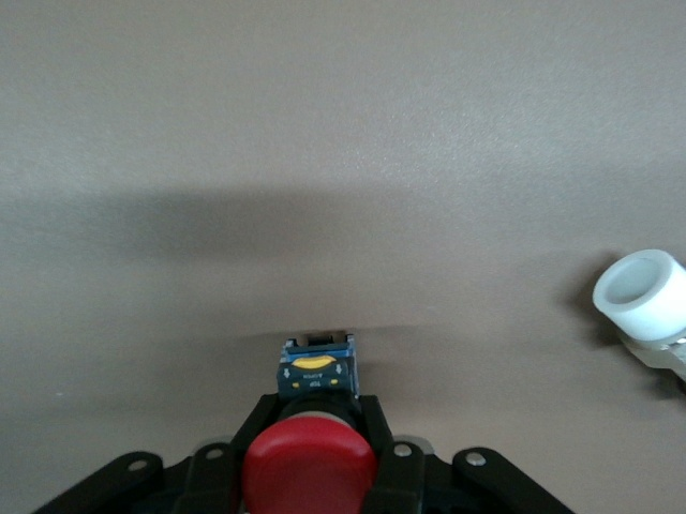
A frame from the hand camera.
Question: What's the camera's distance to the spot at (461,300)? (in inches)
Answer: roughly 7.7 inches

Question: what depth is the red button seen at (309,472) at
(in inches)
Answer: roughly 4.5 inches

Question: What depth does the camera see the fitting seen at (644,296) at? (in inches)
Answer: roughly 6.3 inches

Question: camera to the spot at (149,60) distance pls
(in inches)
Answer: roughly 6.8 inches

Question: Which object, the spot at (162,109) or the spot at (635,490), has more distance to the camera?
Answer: the spot at (635,490)

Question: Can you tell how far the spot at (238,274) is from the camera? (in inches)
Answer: roughly 7.5 inches

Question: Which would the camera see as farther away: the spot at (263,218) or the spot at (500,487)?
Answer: the spot at (263,218)

